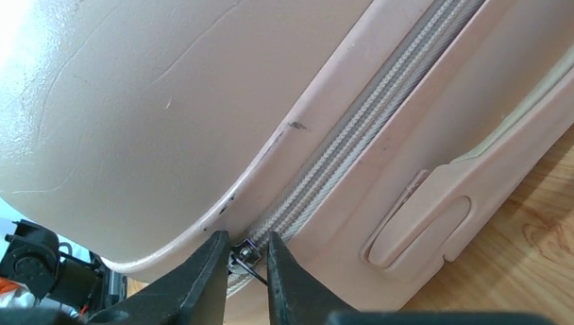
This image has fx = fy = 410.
I want to know how far the spot at 59,42 is from the camera. Report lengths in mm.
Looks like 116 millimetres.

Is the spot at 500,53 at less than 60 millimetres from the camera?
Nope

Range to the spot at 106,115 (mm)?
I'd say 123 millimetres.

Depth reading at the spot at 40,88 (mm)?
Roughly 121 millimetres from the viewpoint.

